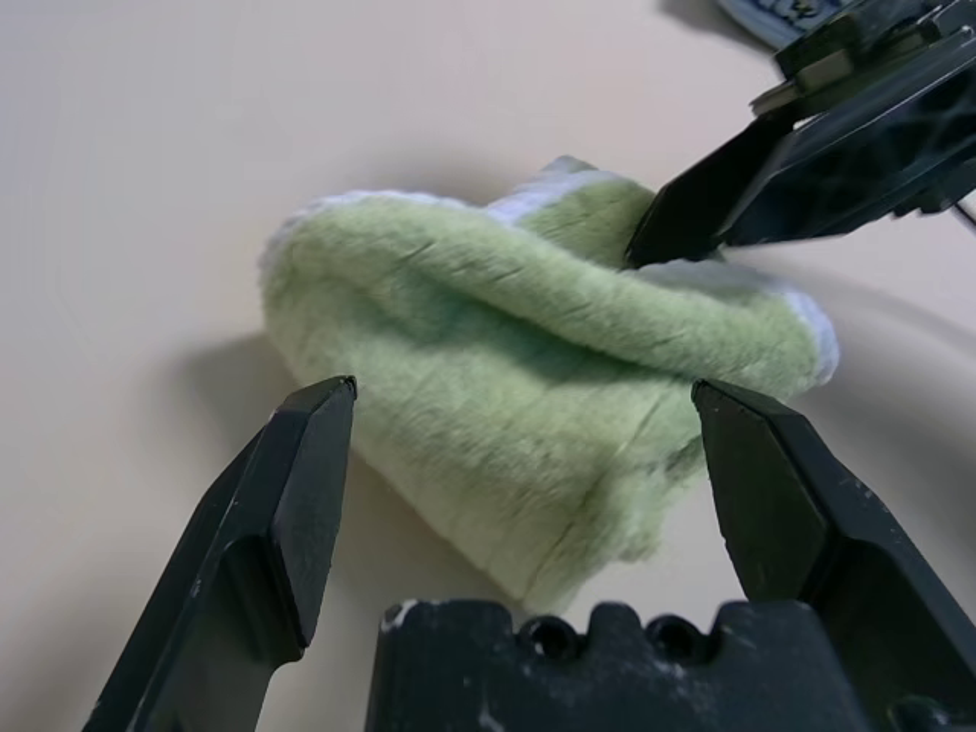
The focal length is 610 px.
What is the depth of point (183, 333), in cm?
21.5
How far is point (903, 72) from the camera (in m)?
0.158
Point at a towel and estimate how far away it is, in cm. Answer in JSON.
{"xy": [523, 366], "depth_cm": 16.2}
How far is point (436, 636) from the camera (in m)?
0.060
